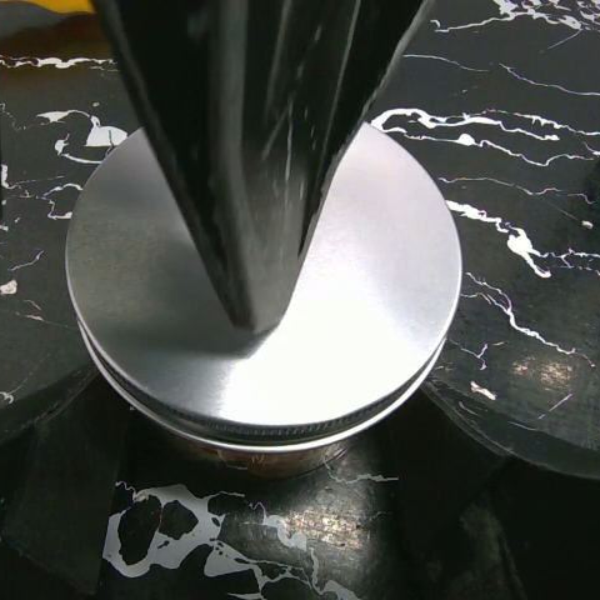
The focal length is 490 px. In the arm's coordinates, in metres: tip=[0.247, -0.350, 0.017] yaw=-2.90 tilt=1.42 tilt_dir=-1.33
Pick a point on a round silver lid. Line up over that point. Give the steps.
Round silver lid: pixel (355, 344)
Spot straight below the gripper: (263, 379)
Error right in the picture ≈ 0.019 m
Error up in the picture ≈ -0.020 m (measured parallel to the ground, though from here the point appears above the landing spot)
Picture right, in the arm's axes = (cos(yaw), sin(yaw)) = (cos(-2.90), sin(-2.90)) = (-0.971, -0.239)
Picture up, in the arm's axes = (-sin(yaw), cos(yaw)) = (0.239, -0.971)
Move = error right * picture right + error up * picture up = 0.019 * (-0.971, -0.239) + (-0.020) * (0.239, -0.971) = (-0.023, 0.015) m
Target = tip + move = (0.247, -0.350) + (-0.023, 0.015) = (0.224, -0.335) m
Length of the move = sqrt((-0.023)^2 + 0.015^2) = 0.027 m
Already lined up (within 0.02 m)? 0.027 >= 0.02, so no
